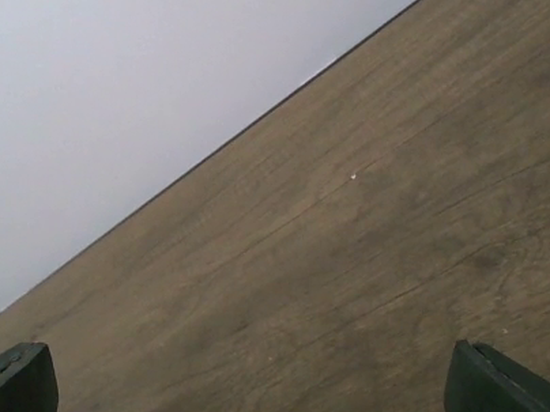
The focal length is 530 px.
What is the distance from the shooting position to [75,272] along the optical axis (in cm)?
64.9

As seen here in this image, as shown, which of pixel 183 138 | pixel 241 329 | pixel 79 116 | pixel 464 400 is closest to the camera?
pixel 464 400

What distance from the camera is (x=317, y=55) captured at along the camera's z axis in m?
0.58

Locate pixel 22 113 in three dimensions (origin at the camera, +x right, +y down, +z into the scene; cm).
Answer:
(-27.7, -10.1, 56.1)

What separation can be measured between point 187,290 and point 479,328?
0.882 feet

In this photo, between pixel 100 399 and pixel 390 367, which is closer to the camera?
pixel 390 367

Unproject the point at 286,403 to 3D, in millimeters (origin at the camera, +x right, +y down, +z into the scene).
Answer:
(7, 130, 357)

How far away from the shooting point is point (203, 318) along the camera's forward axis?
1.492 ft

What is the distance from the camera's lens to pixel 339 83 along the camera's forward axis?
53.3 cm

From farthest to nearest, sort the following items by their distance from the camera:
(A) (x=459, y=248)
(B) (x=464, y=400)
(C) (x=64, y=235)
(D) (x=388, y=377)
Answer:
(C) (x=64, y=235) → (A) (x=459, y=248) → (D) (x=388, y=377) → (B) (x=464, y=400)

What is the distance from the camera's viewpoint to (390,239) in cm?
38.2

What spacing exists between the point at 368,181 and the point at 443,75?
11.2 cm

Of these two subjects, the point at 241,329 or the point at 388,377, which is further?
the point at 241,329

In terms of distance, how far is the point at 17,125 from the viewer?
56.9 centimetres

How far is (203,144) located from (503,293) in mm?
401

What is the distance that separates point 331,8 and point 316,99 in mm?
99

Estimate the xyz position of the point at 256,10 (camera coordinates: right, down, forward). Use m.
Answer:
(-0.019, -0.201, 0.535)

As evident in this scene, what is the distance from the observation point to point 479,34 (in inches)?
17.57

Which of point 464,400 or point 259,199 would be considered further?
point 259,199

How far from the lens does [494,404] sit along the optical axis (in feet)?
0.26

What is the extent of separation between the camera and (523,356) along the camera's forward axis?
28.5 cm

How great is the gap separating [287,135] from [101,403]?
307mm

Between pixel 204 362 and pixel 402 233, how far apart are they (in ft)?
0.60
